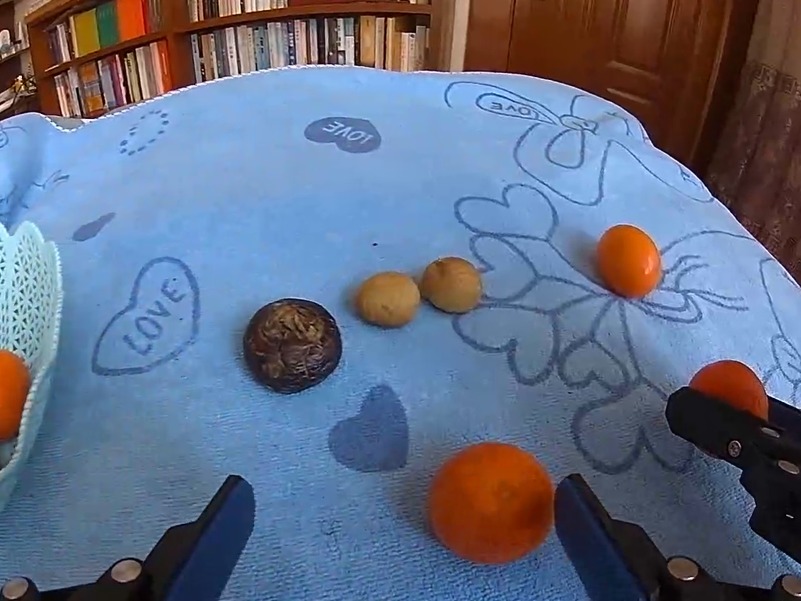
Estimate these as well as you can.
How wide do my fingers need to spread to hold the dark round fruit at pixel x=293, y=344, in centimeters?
My estimate is 3.9 cm.

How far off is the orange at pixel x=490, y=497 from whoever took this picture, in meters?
It's roughly 0.117 m from the lens.

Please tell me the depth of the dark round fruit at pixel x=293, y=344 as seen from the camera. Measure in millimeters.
162 mm, roughly.

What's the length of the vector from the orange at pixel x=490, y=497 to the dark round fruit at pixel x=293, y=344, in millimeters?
Straight line: 91 mm.

